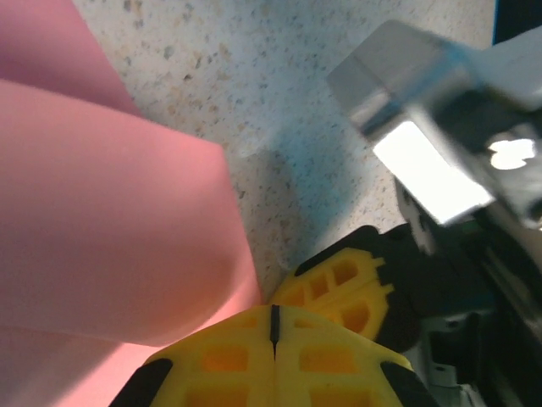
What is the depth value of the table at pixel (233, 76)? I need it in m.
Estimated at 0.104 metres.
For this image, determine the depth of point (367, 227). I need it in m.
Depth: 0.126 metres.
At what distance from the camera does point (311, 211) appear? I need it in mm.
Looks like 154 millimetres.
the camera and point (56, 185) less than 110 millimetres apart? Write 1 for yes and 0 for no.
1
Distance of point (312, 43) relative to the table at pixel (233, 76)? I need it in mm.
Approximately 47 millimetres.
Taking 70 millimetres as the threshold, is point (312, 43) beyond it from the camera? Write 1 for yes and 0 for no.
1
